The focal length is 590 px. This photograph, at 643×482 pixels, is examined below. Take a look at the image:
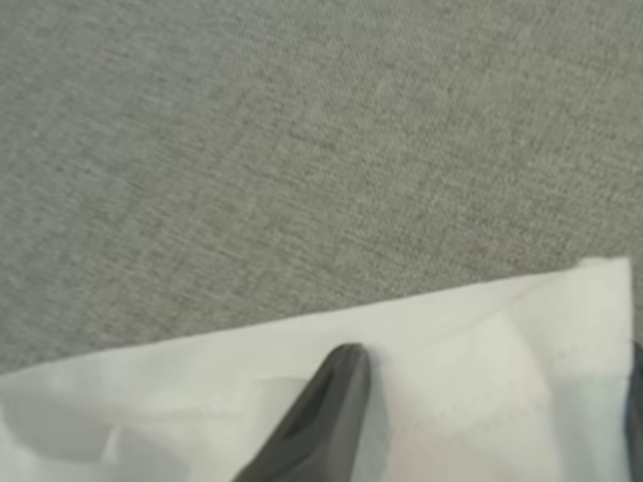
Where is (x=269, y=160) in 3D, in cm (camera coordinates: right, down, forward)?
(-0.9, -1.5, 12.4)

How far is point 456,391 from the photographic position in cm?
9.4

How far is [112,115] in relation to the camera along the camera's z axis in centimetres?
14.0

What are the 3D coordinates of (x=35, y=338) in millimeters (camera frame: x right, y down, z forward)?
(-53, 19, 125)

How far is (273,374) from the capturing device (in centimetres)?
10.7

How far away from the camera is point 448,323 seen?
100mm

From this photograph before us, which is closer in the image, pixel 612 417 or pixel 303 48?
pixel 612 417

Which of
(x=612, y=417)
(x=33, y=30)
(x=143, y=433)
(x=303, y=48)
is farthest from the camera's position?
(x=33, y=30)

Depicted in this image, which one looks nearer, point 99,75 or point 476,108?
point 476,108

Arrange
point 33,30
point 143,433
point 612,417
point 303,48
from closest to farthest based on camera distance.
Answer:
point 612,417
point 143,433
point 303,48
point 33,30

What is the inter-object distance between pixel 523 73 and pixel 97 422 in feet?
0.333

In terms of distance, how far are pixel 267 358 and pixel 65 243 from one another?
0.050 metres

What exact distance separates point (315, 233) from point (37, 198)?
60 mm

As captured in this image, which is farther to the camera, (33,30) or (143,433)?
(33,30)

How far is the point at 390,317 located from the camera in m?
0.104

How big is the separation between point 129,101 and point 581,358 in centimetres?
10.7

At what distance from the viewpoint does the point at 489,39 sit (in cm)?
12.2

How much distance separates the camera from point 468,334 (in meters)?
0.097

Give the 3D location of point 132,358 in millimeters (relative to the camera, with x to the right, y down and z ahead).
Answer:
(-33, 22, 116)

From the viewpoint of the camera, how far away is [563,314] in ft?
0.297

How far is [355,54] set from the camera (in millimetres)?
129

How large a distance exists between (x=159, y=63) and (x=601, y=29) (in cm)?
9.3
